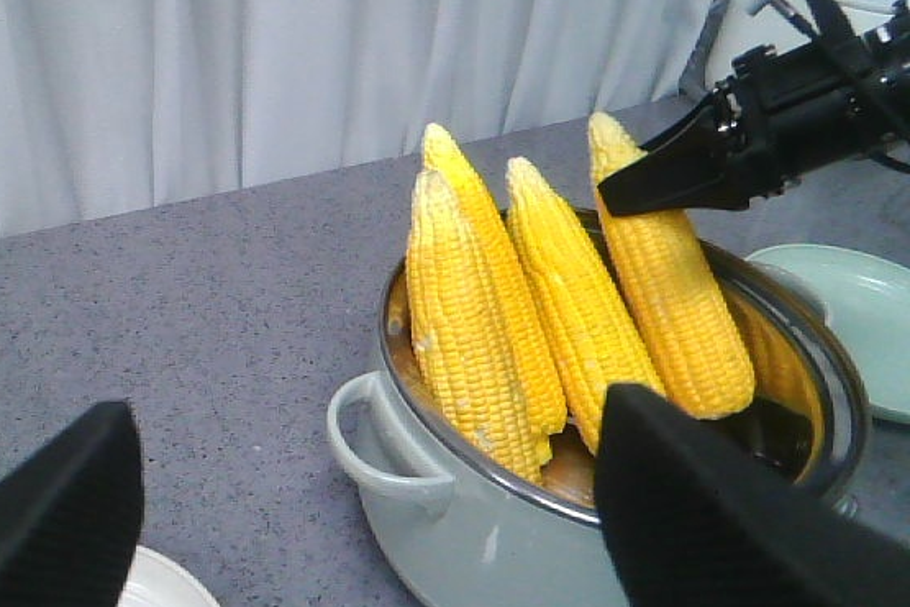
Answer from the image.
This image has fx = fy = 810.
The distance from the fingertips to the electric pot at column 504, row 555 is 26.2 cm.
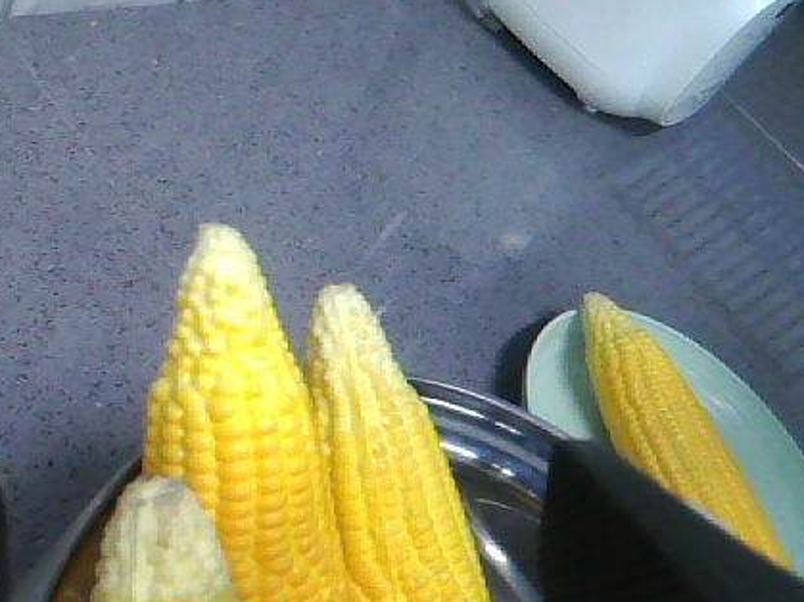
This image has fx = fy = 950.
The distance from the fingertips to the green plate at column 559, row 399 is 43.1 cm.
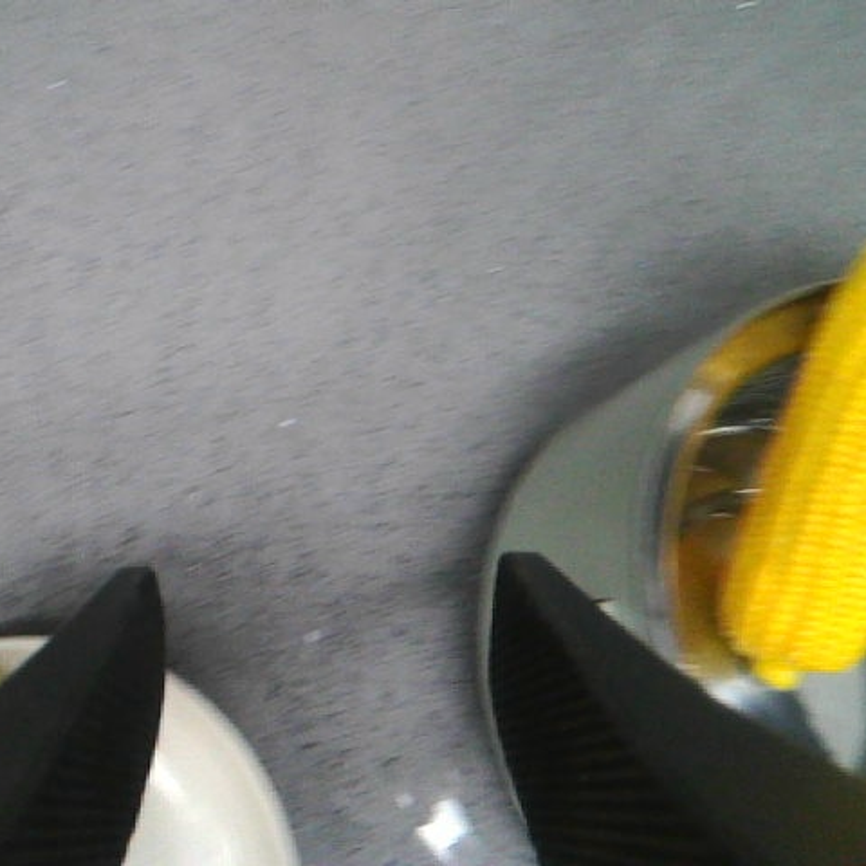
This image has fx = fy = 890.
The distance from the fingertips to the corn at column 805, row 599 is 24.4 cm.
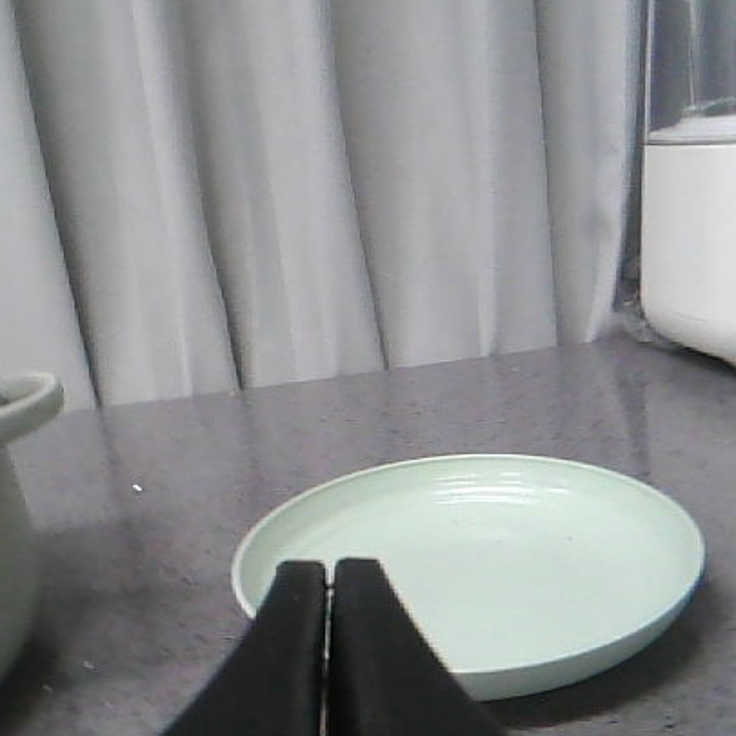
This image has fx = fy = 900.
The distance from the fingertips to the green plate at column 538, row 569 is 30.7 cm.
